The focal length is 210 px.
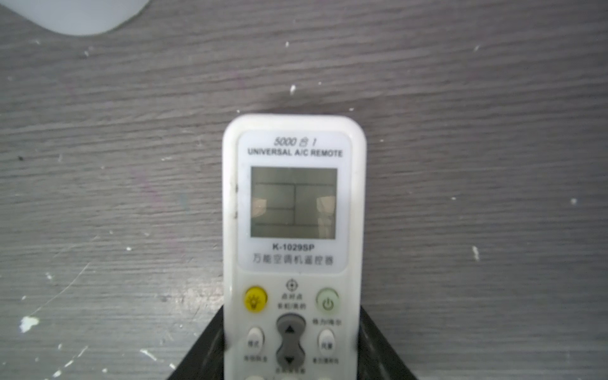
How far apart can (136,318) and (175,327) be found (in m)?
0.021

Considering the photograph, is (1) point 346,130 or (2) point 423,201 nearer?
(1) point 346,130

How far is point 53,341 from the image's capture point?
0.109 meters

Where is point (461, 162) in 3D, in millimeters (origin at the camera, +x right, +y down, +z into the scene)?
(72, -12, 90)

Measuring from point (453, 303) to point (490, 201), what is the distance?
0.146 ft

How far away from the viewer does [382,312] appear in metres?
0.097

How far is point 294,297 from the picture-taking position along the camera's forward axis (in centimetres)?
7.0

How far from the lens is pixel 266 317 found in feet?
0.230

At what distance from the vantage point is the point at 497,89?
0.087 metres

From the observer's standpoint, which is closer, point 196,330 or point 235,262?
point 235,262

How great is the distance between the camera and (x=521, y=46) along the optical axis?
0.085 m

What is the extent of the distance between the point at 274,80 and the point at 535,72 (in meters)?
0.106

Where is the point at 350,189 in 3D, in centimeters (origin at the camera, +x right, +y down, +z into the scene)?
(2.0, -0.1, 6.9)

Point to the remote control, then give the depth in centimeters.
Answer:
(293, 203), 6.9 centimeters

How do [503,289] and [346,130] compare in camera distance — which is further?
[503,289]

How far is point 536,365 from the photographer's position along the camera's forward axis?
0.094m

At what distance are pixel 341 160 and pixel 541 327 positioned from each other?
11.6cm

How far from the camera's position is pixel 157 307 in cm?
10.4
